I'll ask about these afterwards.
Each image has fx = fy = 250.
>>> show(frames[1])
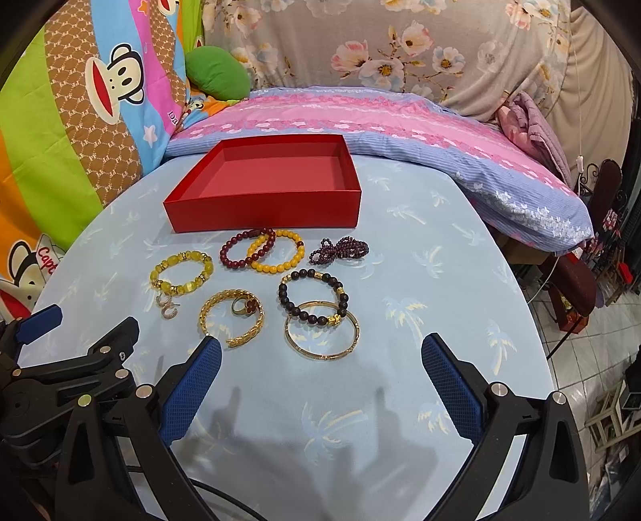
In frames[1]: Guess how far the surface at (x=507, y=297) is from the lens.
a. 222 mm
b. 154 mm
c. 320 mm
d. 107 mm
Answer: a.
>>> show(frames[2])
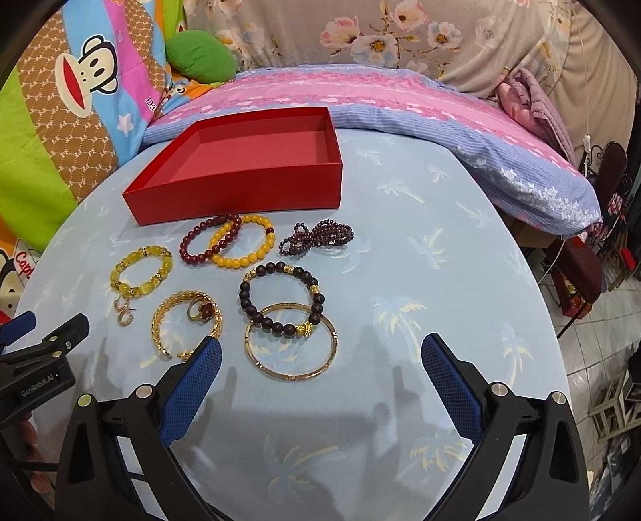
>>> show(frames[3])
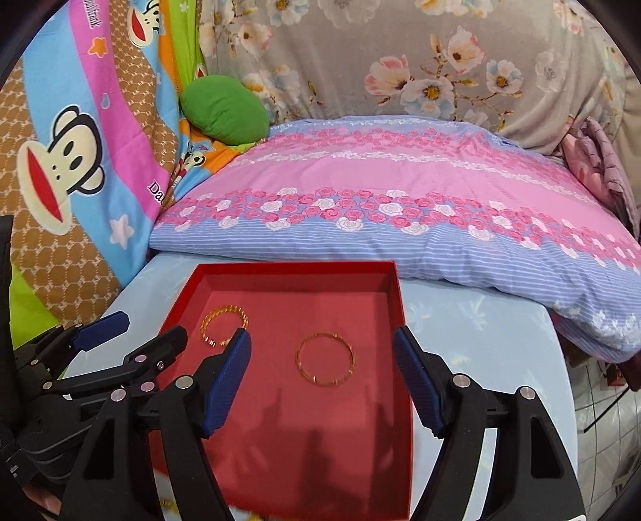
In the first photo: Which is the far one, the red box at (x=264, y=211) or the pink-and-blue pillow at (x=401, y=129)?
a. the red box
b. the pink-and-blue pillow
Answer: b.
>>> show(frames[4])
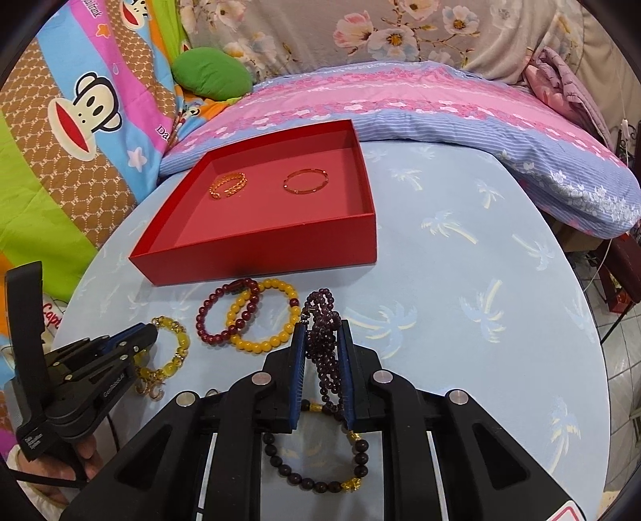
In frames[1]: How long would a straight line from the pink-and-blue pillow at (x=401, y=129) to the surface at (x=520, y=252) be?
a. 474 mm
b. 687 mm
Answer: a.
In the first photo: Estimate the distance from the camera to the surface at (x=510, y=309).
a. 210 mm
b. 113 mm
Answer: a.
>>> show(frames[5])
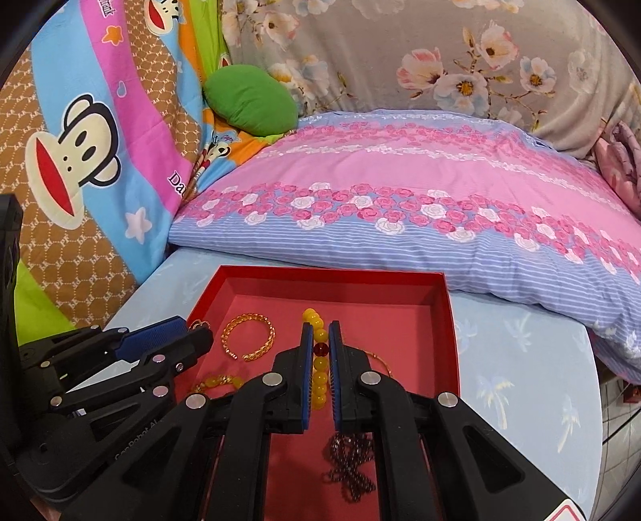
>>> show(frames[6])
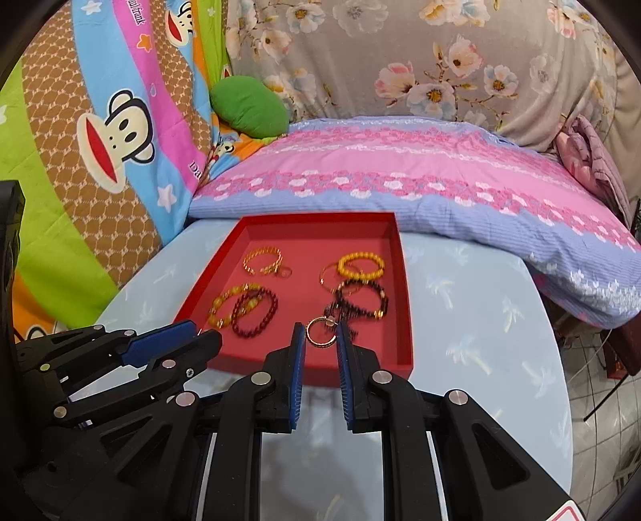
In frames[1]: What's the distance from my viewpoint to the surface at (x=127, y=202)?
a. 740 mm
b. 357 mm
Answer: b.
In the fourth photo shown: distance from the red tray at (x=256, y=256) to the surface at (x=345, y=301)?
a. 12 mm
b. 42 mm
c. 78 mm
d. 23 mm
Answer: c.
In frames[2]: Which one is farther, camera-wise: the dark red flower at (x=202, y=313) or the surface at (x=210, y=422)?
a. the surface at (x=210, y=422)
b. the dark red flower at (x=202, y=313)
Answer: b.
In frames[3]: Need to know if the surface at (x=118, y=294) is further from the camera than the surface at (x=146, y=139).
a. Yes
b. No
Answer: b.
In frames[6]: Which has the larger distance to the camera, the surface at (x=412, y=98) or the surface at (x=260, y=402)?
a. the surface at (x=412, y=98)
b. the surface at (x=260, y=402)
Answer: a.
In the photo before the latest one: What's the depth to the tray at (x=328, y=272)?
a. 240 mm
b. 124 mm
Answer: a.
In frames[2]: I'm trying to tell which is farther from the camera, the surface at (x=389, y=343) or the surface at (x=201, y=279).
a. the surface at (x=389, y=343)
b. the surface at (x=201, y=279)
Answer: b.
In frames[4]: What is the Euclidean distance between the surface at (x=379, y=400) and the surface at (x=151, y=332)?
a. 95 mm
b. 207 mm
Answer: b.
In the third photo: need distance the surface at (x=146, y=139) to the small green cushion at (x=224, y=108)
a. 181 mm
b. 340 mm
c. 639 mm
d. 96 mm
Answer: b.
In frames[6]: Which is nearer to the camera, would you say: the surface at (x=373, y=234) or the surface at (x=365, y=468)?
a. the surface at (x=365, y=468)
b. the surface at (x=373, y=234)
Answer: a.
